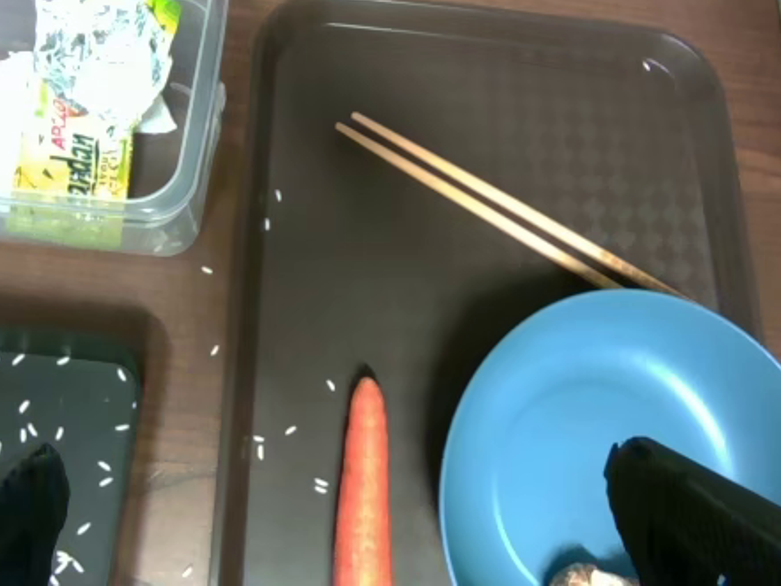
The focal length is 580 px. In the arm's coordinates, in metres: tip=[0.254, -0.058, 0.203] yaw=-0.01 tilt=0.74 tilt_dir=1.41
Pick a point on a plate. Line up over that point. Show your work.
Plate: pixel (624, 365)
Spot straight below the gripper: (280, 442)
Error right in the picture ≈ 0.186 m
Error up in the picture ≈ 0.042 m
Picture right, in the arm's axes = (cos(yaw), sin(yaw)) = (cos(-0.01), sin(-0.01)) = (1.000, -0.010)
Picture up, in the arm's axes = (-sin(yaw), cos(yaw)) = (0.010, 1.000)
Move = error right · picture right + error up · picture up = 0.186 · (1.000, -0.010) + 0.042 · (0.010, 1.000) = (0.186, 0.040) m
New position = tip + move = (0.254, -0.058) + (0.186, 0.040) = (0.440, -0.018) m
Length of the move = √(0.186² + 0.040²) = 0.190 m
Lined up before the move (within 0.02 m)? 0.190 ≥ 0.02, so no
